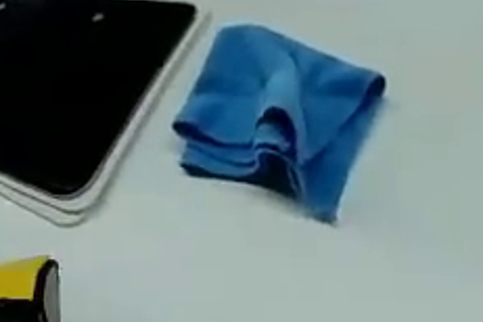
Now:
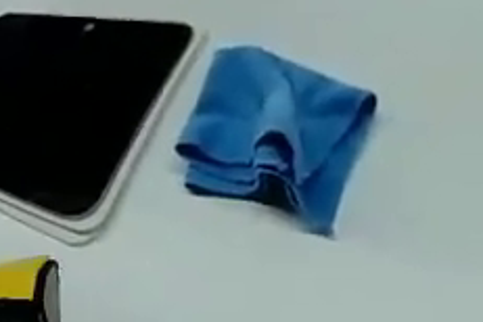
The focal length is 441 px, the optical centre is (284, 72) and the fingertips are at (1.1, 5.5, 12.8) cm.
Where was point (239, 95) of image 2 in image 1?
[241, 74]
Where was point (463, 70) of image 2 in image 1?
[474, 55]
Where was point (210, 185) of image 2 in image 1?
[208, 166]
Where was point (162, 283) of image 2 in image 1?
[154, 267]
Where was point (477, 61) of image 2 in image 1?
out of view
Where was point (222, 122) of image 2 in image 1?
[222, 101]
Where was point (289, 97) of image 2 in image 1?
[294, 77]
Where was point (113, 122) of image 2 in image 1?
[112, 101]
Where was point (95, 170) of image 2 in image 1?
[90, 149]
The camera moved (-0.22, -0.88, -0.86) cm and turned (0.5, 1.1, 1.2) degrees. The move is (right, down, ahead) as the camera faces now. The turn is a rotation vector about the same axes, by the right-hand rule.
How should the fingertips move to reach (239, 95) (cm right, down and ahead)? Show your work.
Match in image 1: (241, 74)
Lens distortion: small
Without the rotation = (241, 74) rotated by (-0.5, -1.1, -1.2) degrees = (233, 79)
Disparity in y = 79 - 95 = -16 px
Pixels from centre = 79 - 72 = 7 px
Depth = (focal length · move down - pixels from centre · move ahead) / disparity = (441 · (-0.88) - 7 · (-0.86)) / (-16) = (-388.08 - (-6.02)) / (-16) = -382.06 / (-16) = 23.9 cm
Right of the camera = (x - centre x) · depth / focal length = (239 - 284) · 23.9 / 441 = -2.4 cm
Down from the camera = (y - centre y) · depth / focal length = (95 - 72) · 23.9 / 441 = 1.2 cm
Offset = (right, down, depth) - fingertips = (-2.4, 1.2, 23.9) - (1.1, 5.5, 12.8) = (-3.5, -4.3, 11.1) cm
Between the fingers? no
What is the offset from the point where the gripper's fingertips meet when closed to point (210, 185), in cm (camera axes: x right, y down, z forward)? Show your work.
Match in image 1: (208, 166)
Lens distortion: too large to triangulate
Estimated depth ≈ 21.0 cm
Right of the camera ≈ -3.6 cm
Down from the camera ≈ 5.6 cm
Offset = (right, down, depth) - fingertips = (-3.6, 5.6, 21.0) - (1.1, 5.5, 12.8) = (-4.7, 0.1, 8.2) cm
Between the fingers? no
